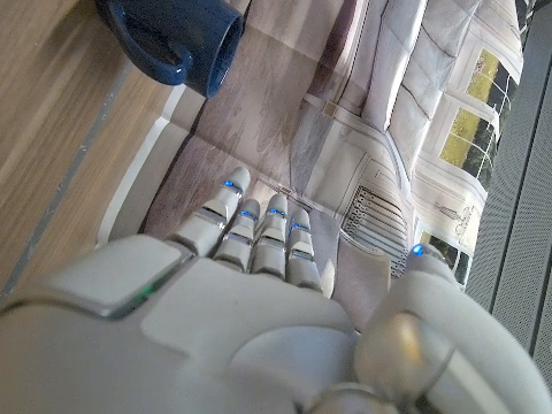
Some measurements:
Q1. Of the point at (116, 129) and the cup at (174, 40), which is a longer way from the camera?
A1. The point at (116, 129)

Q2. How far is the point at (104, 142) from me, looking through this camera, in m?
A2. 0.354 m

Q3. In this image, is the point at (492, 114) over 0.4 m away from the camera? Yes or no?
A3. Yes

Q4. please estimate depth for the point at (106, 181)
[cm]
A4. 40.7 cm

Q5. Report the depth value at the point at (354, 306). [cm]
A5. 54.7 cm

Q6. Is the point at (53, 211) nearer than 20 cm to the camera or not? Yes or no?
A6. No

